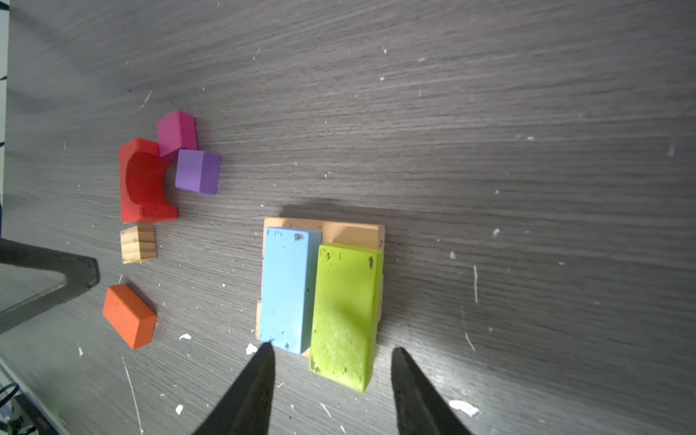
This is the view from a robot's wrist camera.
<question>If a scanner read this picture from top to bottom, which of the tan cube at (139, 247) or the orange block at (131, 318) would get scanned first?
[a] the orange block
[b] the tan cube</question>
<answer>b</answer>
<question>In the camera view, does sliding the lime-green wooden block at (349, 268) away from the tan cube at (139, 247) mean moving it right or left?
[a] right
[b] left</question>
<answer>a</answer>
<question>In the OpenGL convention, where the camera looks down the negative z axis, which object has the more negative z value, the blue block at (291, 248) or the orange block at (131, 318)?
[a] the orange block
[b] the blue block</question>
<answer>a</answer>
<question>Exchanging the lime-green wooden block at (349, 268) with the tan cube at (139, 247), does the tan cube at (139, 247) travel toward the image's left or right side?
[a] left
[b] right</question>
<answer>b</answer>
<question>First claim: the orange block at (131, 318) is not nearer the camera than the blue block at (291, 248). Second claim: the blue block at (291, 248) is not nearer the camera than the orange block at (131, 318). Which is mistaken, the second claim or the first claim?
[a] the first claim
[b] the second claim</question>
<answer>b</answer>
